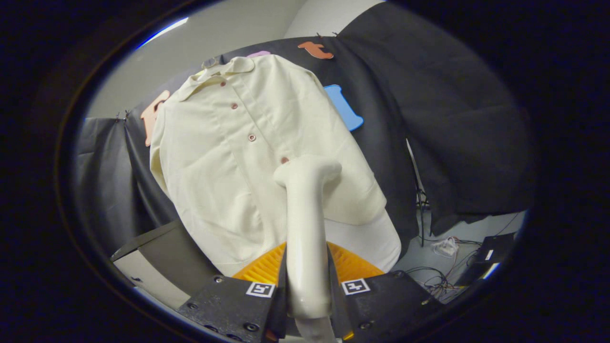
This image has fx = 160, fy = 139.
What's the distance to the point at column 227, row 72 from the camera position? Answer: Around 27.0 cm.
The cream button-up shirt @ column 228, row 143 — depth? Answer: Around 27.0 cm.
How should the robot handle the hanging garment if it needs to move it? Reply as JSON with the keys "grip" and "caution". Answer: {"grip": "pinch the fabric gently near the collar or shoulder", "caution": "avoid pulling on the buttons or tugging hard enough to stretch the cloth"}
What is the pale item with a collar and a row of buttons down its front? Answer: A button-up shirt
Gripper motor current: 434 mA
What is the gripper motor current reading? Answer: 434 mA
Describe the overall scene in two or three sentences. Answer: A gripper holds a smooth cream-coloured tool up against a pale collared garment that is hanging in front of dark fabric. A few colourful pieces, including a blue one and an orange one, show around the garment. Cables and some dark equipment lie on the floor to the right.
